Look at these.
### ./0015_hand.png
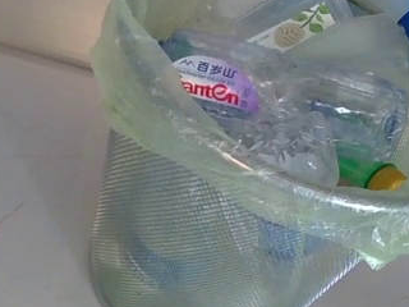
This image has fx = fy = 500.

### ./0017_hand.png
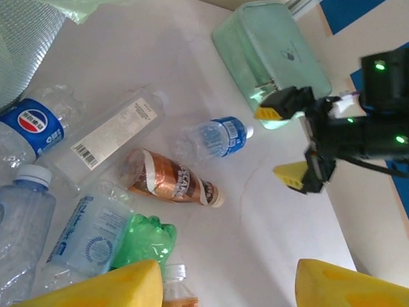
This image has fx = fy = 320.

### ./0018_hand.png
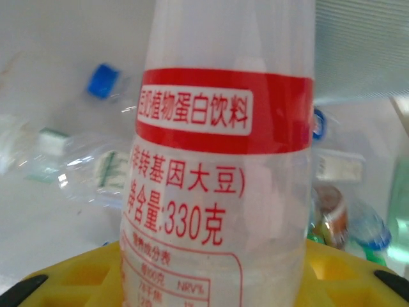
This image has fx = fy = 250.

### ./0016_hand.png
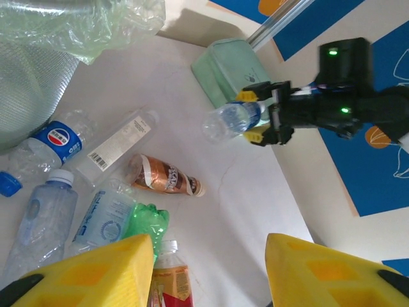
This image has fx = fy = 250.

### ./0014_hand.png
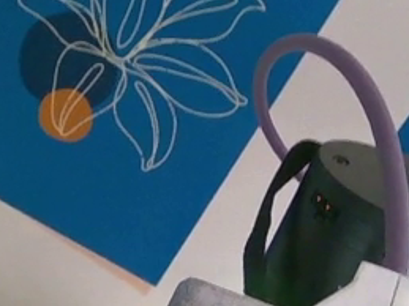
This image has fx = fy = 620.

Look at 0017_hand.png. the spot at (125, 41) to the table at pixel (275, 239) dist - 43.1cm
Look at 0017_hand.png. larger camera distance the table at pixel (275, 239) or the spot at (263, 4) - the spot at (263, 4)
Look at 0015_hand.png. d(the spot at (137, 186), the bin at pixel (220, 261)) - 7.4cm
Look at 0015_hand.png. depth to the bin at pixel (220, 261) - 32.2cm
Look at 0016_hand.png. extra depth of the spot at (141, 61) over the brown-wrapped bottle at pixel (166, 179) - 15.7cm
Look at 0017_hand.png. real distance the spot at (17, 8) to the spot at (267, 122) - 53.1cm
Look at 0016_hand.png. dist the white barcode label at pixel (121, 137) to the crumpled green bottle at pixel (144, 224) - 14.4cm
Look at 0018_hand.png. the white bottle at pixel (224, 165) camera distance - 5.6cm
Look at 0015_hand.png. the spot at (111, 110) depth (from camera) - 29.6cm
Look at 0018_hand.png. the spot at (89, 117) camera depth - 24.0cm
